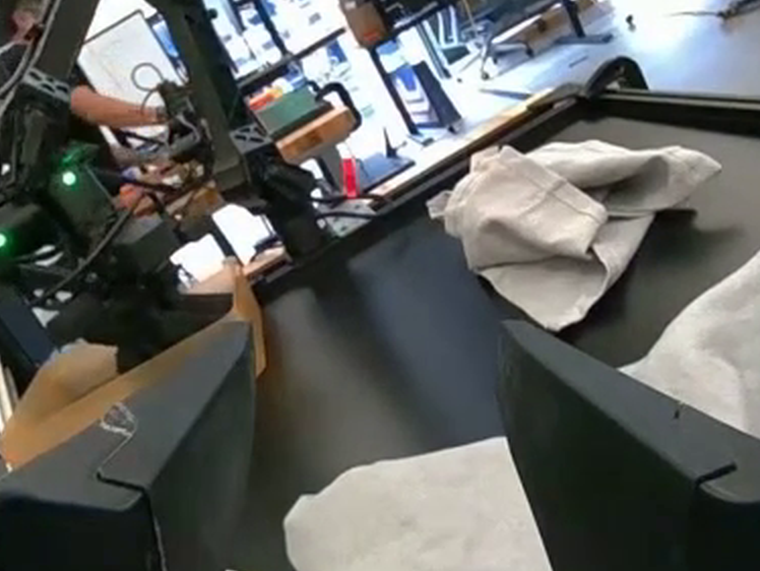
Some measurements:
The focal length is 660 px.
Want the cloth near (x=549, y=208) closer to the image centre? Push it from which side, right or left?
right
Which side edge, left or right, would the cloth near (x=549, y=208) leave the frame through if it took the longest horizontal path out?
left
